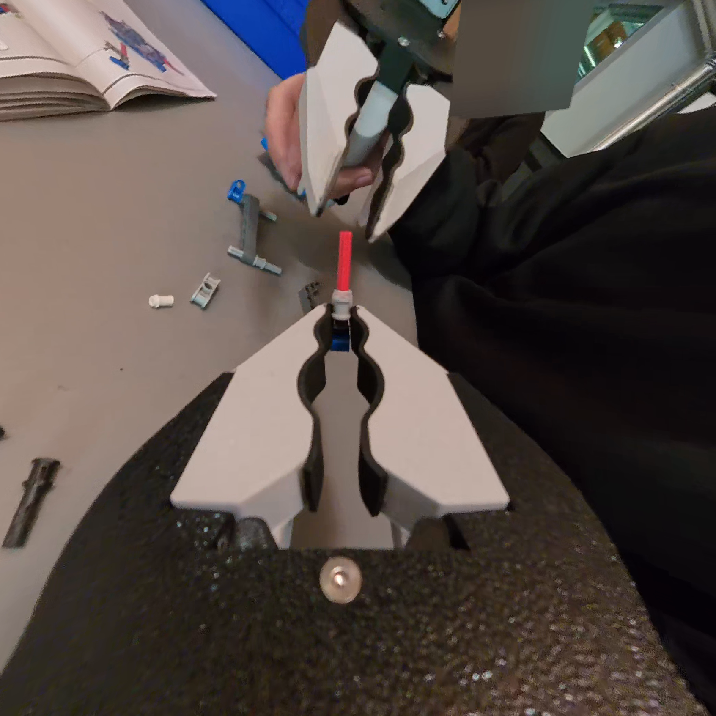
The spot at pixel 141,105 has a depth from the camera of 8.8 in.
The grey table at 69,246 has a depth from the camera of 5.7 in.
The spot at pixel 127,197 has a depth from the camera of 7.1 in.
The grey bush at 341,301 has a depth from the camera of 5.2 in.
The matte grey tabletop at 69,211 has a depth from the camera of 6.0 in.
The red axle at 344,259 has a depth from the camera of 5.3 in.
